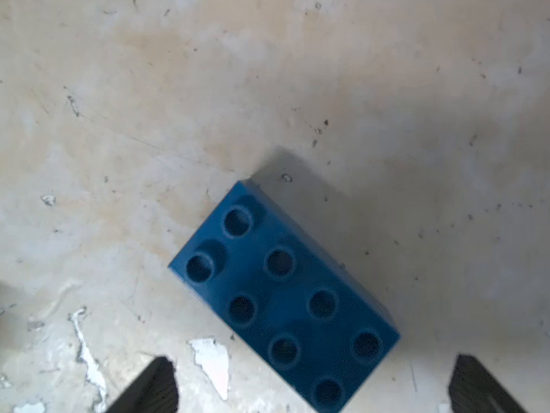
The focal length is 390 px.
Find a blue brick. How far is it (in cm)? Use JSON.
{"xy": [268, 279], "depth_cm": 11.2}
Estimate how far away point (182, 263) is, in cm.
11.0
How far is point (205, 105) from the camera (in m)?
0.13
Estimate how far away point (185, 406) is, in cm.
13.1
